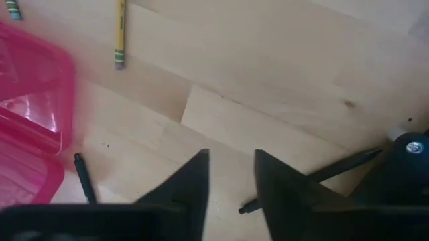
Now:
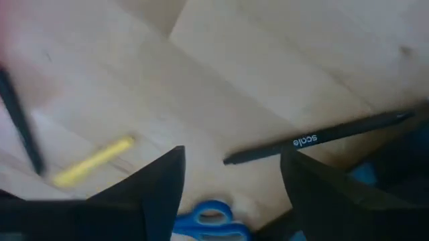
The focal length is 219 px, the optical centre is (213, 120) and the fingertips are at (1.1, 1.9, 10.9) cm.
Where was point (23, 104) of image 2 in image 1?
[93, 179]
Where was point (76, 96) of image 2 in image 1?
[126, 170]
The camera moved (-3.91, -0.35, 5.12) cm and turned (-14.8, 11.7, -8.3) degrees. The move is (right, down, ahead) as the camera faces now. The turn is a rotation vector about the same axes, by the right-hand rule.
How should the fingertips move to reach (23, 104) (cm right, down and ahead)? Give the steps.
Same point in image 1: (93, 179)
Lens distortion: small
With the camera's turn undone = (93, 179) rotated by (14.8, -11.7, 8.3) degrees = (27, 102)
Disparity in x = 27 - 23 = 4 px, too small to triangulate
Depth by eye ≈ 20.3 cm
Right of the camera ≈ -17.9 cm
Down from the camera ≈ -1.5 cm
From the fingertips = (right, down, depth) - fingertips = (-17.9, -1.5, 20.3) - (1.1, 1.9, 10.9) = (-19.0, -3.4, 9.4) cm
Between the fingers? no
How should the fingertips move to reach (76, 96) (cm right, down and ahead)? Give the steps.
Same point in image 1: (126, 170)
Lens distortion: small
With the camera's turn undone = (126, 170) rotated by (14.8, -11.7, 8.3) degrees = (68, 97)
Disparity in x = 68 - 76 = -8 px, too small to triangulate
Depth by eye ≈ 19.0 cm
Right of the camera ≈ -12.1 cm
Down from the camera ≈ -2.1 cm
From the fingertips = (right, down, depth) - fingertips = (-12.1, -2.1, 19.0) - (1.1, 1.9, 10.9) = (-13.2, -4.0, 8.1) cm
Between the fingers? no
